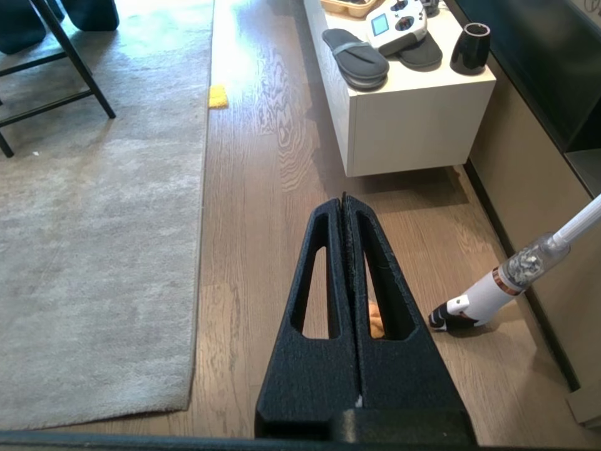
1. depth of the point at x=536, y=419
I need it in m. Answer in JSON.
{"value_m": 0.90}
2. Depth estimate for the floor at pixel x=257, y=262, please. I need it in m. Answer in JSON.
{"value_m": 1.19}
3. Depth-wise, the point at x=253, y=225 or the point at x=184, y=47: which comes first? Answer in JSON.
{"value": "point at x=253, y=225"}
